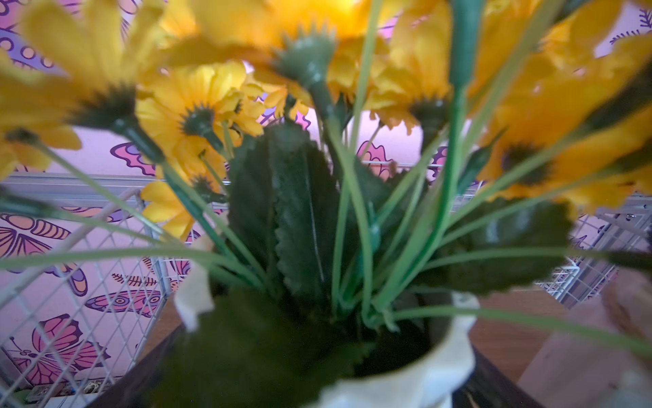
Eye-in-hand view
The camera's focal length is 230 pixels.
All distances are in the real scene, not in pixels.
The spot at pixel (x=139, y=55) and the spot at pixel (x=152, y=266) are 15.9 inches apart.
Looking through the camera, the spot at pixel (x=152, y=266) is about 14.9 inches away.
Of the spot at pixel (x=145, y=323) and the spot at pixel (x=139, y=55), the one nearer the lens is the spot at pixel (x=139, y=55).
The straight-line distance between the spot at pixel (x=145, y=323) and the spot at pixel (x=168, y=374) is 18.8 inches.
The picture puts the spot at pixel (x=50, y=117) at a depth of 2.6 inches.
